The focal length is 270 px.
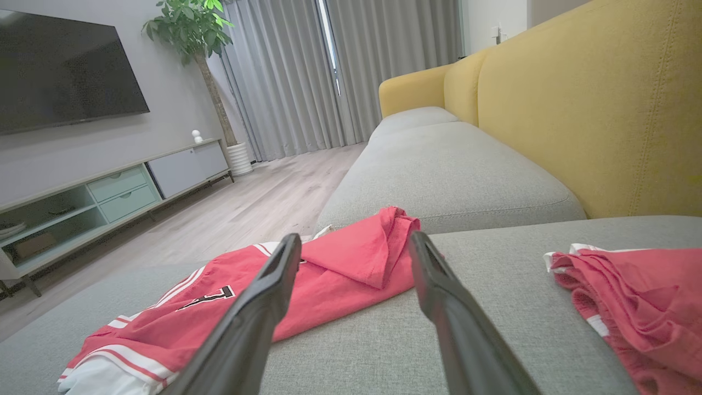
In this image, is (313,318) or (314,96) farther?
(314,96)

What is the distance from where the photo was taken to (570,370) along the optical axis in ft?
0.587

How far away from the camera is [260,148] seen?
3.892 meters

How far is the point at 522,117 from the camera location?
796mm

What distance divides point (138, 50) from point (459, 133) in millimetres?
2981

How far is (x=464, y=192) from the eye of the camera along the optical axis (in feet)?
1.825

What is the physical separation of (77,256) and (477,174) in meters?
2.592

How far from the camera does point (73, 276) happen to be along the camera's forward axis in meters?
1.545

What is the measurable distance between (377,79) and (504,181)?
3.138 meters

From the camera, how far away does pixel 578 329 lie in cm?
20.5

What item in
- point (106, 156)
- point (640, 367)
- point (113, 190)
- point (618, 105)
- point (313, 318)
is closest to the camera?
point (640, 367)

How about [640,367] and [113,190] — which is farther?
[113,190]

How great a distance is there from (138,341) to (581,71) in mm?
811

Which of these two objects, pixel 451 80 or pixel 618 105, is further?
pixel 451 80

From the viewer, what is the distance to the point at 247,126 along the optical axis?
148.66 inches

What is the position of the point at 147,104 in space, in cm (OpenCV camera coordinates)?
(-188.3, -106.8, 244.6)

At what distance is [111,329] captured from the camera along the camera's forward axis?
306 millimetres

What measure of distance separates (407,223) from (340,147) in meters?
3.372

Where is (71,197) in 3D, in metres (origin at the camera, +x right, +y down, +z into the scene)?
(-1.826, -0.144, 1.691)

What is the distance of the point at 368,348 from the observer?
228 millimetres

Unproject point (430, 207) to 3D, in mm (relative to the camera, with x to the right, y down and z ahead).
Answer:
(162, -26, 554)

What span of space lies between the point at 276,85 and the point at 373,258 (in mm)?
3796

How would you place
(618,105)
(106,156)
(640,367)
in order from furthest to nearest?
(106,156)
(618,105)
(640,367)
